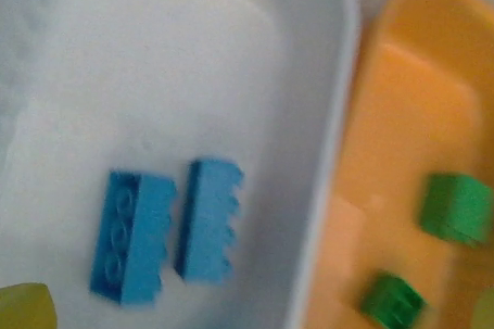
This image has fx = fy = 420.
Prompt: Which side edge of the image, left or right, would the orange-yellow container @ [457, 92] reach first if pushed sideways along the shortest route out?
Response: right

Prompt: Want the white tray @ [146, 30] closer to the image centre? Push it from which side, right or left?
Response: left

